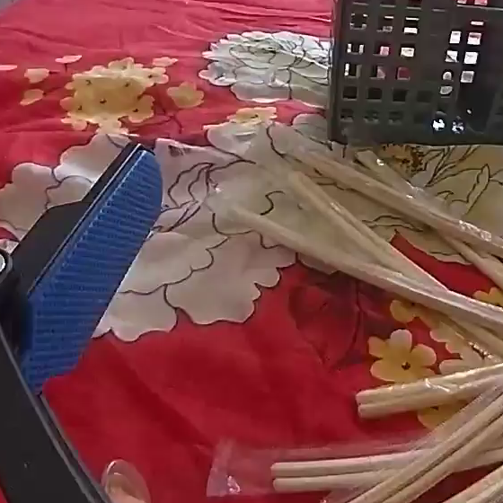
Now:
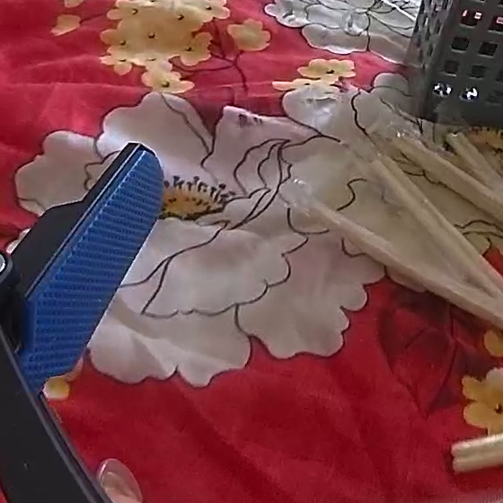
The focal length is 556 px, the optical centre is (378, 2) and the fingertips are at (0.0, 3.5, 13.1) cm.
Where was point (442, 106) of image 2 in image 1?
[349, 129]
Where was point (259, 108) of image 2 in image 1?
[187, 141]
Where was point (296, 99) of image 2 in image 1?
[220, 133]
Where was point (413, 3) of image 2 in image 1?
[331, 57]
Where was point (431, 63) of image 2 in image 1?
[333, 92]
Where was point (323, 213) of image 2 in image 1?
[243, 215]
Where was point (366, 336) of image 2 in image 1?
[277, 307]
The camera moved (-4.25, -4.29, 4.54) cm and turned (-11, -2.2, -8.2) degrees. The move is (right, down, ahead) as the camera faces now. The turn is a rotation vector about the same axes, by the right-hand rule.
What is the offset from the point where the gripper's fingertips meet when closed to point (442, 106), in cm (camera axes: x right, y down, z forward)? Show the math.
In image 1: (349, 129)
Lens distortion: small
Without the rotation = (349, 129) rotated by (11, 2.2, 8.2) degrees = (361, 17)
Shift in y = 17 - 106 = -89 px
Pixels from centre = 17 - 2 = 15 px
Depth = (focal length * move down - pixels from centre * move ahead) / shift = (556 * (-4.29) - 15 * 4.54) / (-89) = (-2385.24 - 68.1) / (-89) = -2453.34 / (-89) = 27.6 cm
Right of the camera = (x - centre x) * depth / focal length = (442 - 378) * 27.6 / 556 = 3.2 cm
Down from the camera = (y - centre y) * depth / focal length = (106 - 2) * 27.6 / 556 = 5.2 cm
From the fingertips = (right, down, depth) - fingertips = (3.2, 5.2, 27.6) - (0.0, 3.5, 13.1) = (3.2, 1.7, 14.5) cm
Between the fingers? no
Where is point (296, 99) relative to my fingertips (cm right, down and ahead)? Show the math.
In image 1: (220, 133)
Lens distortion: small
Without the rotation = (220, 133) rotated by (11, 2.2, 8.2) degrees = (237, 2)
Shift in y = 2 - 99 = -97 px
Pixels from centre = 2 - 2 = 0 px
Depth = (focal length * move down - pixels from centre * move ahead) / shift = (556 * (-4.29) - 0 * 4.54) / (-97) = (-2385.24 - 0) / (-97) = -2385.24 / (-97) = 24.6 cm
Right of the camera = (x - centre x) * depth / focal length = (296 - 378) * 24.6 / 556 = -3.6 cm
Down from the camera = (y - centre y) * depth / focal length = (99 - 2) * 24.6 / 556 = 4.3 cm
From the fingertips = (right, down, depth) - fingertips = (-3.6, 4.3, 24.6) - (0.0, 3.5, 13.1) = (-3.6, 0.8, 11.5) cm
Between the fingers? no
